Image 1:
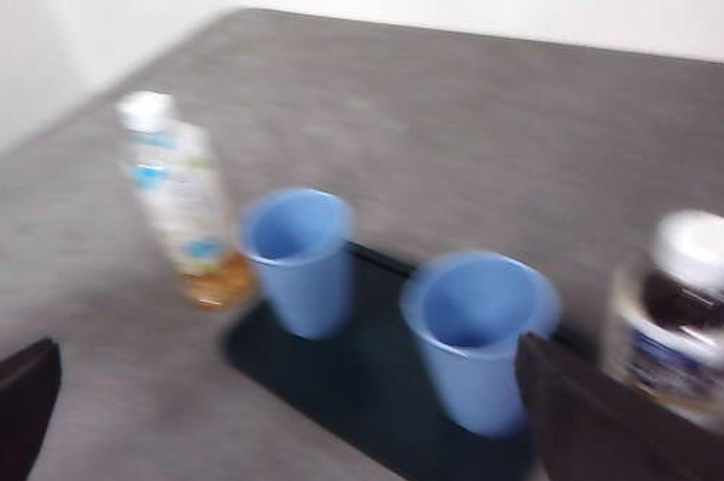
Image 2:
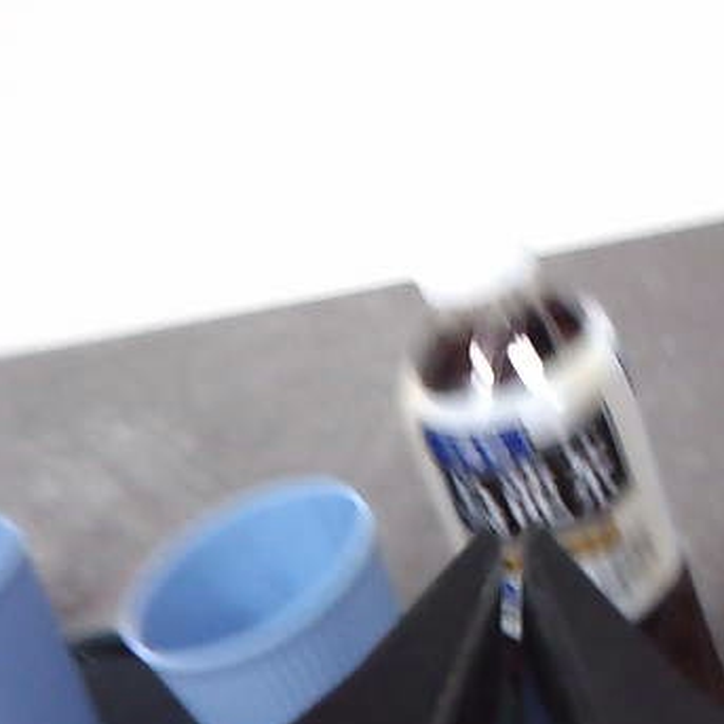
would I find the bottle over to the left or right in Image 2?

Right.

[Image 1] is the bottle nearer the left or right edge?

Left.

